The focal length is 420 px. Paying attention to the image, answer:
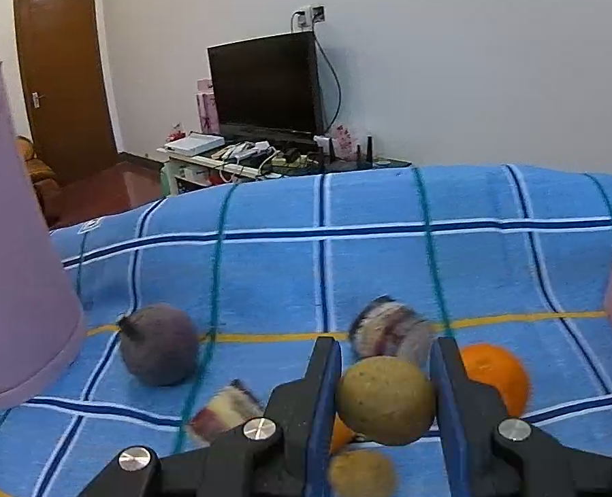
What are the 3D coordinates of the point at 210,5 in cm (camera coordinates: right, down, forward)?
(-62.5, -141.0, 213.6)

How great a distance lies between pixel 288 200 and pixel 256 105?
1720mm

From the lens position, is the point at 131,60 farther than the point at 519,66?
Yes

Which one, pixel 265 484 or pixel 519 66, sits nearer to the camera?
pixel 265 484

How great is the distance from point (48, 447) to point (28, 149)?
3.766 m

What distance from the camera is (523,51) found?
1.081m

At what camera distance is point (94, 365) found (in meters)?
0.260

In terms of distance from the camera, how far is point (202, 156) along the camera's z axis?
2080mm

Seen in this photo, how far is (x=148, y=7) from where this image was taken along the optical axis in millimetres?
2704

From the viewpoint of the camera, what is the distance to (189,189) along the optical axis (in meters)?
2.354

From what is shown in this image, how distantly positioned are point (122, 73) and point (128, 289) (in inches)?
154.43

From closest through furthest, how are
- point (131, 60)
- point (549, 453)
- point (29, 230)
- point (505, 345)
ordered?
point (549, 453)
point (505, 345)
point (29, 230)
point (131, 60)

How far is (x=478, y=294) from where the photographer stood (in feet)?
0.863

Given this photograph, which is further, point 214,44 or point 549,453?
point 214,44

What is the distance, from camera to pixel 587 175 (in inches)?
11.72

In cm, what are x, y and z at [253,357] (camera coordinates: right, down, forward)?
(-3.4, 6.8, 25.7)

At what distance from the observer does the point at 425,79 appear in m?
1.392

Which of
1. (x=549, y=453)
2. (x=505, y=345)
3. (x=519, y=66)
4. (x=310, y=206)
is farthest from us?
(x=519, y=66)

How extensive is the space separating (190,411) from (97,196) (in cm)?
362.1

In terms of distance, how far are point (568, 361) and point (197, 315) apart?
9.67 inches

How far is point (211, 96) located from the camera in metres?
2.255

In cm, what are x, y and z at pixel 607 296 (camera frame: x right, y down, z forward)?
(20.2, 3.4, 22.9)

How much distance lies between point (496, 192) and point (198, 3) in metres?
2.553
